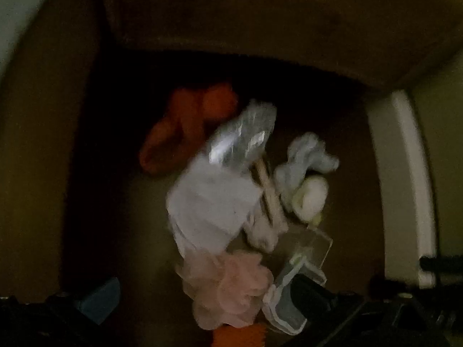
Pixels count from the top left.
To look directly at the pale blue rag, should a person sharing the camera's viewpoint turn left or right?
right
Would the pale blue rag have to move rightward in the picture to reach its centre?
no
